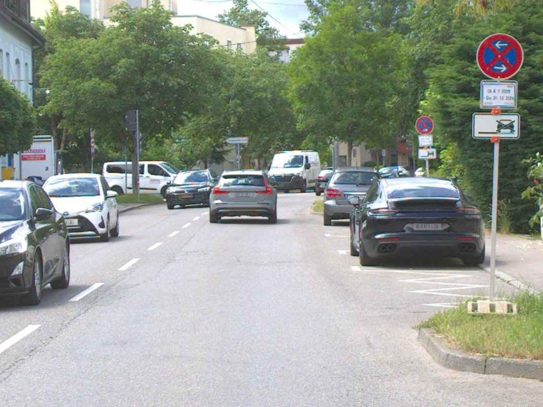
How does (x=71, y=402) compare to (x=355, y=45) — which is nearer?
(x=71, y=402)

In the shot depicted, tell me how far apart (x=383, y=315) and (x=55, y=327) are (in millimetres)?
3649

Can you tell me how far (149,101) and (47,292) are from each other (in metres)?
59.9

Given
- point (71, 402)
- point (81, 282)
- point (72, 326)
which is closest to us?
point (71, 402)

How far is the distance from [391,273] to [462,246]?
2096mm

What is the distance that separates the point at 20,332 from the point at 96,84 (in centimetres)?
6284

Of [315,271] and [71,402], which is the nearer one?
[71,402]

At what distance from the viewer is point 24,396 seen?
10929 mm

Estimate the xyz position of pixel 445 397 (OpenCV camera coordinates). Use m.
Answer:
(1.13, 1.25, 11.09)

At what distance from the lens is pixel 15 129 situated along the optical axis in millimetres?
44966

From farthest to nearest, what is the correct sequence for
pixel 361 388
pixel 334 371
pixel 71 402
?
pixel 334 371
pixel 361 388
pixel 71 402

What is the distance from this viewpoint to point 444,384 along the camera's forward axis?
1166cm

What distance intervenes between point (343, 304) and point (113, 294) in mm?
2772

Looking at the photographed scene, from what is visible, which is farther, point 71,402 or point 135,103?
point 135,103

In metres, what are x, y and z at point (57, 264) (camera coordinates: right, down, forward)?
(-2.48, 0.71, 19.66)

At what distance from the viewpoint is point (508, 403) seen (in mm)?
10811

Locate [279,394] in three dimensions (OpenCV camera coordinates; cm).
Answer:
(6, 125, 1119)

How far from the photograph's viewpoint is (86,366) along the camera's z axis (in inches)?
498

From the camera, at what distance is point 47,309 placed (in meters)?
17.7

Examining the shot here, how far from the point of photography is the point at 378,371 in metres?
12.5

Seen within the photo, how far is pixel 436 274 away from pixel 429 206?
204 cm

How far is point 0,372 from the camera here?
1225 centimetres

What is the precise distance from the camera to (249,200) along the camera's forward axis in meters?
45.8
